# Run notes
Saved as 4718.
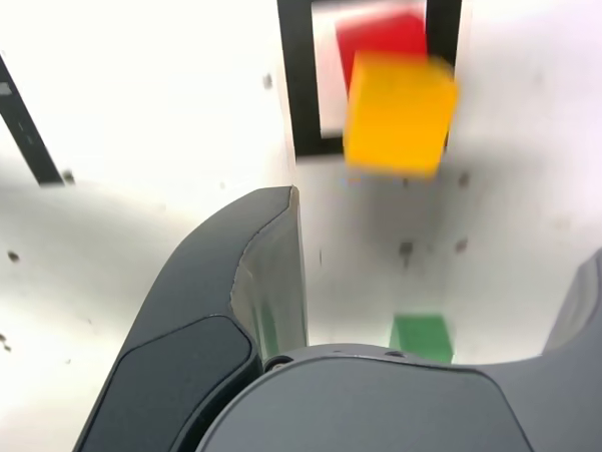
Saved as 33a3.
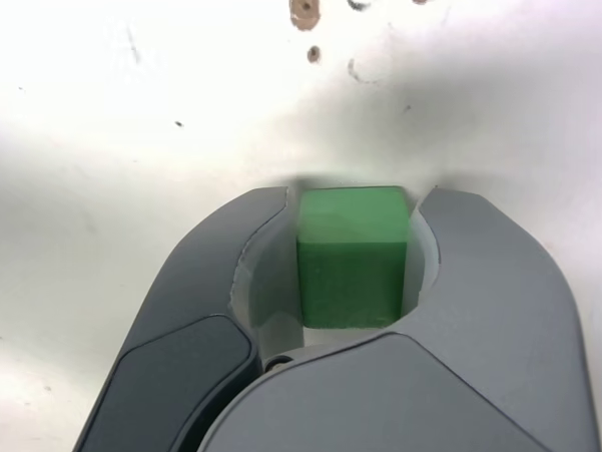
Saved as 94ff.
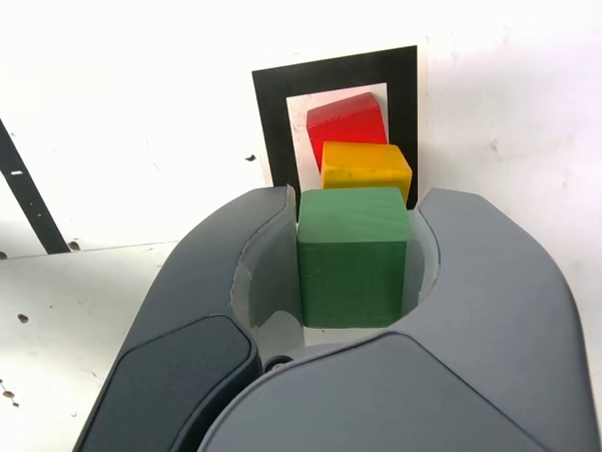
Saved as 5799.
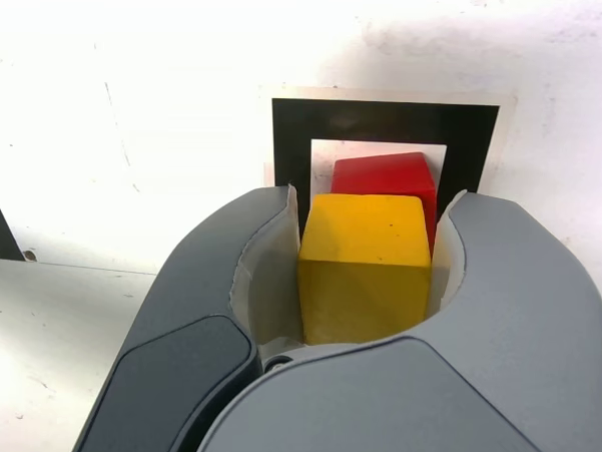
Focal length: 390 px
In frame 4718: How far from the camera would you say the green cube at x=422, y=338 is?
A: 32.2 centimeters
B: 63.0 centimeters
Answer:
A
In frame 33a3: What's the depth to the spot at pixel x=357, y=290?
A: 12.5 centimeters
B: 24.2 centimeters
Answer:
A
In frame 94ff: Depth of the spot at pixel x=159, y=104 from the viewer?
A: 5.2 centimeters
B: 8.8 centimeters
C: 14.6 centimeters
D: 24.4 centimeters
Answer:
D
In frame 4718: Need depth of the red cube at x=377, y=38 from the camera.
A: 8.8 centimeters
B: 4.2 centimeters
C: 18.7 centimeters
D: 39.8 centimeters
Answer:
C
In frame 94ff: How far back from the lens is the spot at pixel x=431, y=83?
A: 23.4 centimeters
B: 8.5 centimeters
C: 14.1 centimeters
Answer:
A
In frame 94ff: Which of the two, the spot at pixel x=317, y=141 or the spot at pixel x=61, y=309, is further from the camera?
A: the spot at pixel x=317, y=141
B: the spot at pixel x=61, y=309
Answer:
B
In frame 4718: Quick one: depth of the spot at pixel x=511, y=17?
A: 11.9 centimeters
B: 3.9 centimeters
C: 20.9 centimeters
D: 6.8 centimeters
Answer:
C
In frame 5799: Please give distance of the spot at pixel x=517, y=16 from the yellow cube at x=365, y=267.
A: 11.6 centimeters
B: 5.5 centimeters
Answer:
A
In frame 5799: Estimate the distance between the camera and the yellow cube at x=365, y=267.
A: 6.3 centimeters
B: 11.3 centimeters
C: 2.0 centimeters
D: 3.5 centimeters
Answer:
B
